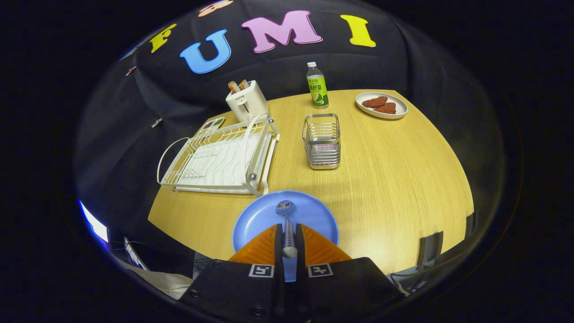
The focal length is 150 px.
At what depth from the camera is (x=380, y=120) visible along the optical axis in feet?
1.215

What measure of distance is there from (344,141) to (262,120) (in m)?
0.238

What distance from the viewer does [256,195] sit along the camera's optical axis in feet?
0.912

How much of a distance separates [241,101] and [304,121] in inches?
11.45

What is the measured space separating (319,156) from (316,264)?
9.52 inches

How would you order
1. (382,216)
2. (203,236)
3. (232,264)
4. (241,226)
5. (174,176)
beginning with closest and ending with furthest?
(232,264) → (382,216) → (241,226) → (203,236) → (174,176)

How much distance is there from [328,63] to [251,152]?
634mm

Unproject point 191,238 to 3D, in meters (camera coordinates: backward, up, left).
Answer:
(-0.280, -0.217, 0.262)

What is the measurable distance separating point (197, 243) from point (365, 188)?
0.413 meters

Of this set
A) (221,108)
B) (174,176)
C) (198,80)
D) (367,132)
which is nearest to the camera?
(367,132)

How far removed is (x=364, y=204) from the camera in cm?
23.1

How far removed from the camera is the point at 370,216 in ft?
0.696

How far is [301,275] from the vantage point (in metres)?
0.062

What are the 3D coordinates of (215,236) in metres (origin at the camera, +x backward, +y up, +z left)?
(-0.271, -0.184, 0.173)

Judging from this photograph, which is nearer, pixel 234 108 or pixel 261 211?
pixel 261 211

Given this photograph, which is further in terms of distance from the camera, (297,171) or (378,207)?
(297,171)

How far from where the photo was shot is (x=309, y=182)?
30.0 centimetres

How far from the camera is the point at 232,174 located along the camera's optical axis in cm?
37.8

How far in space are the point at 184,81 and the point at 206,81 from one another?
0.174 meters

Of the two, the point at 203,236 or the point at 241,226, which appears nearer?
the point at 241,226

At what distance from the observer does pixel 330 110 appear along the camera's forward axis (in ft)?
1.537

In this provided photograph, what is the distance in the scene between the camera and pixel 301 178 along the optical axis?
312 mm

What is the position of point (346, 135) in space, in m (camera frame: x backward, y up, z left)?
(-0.363, 0.096, -0.151)
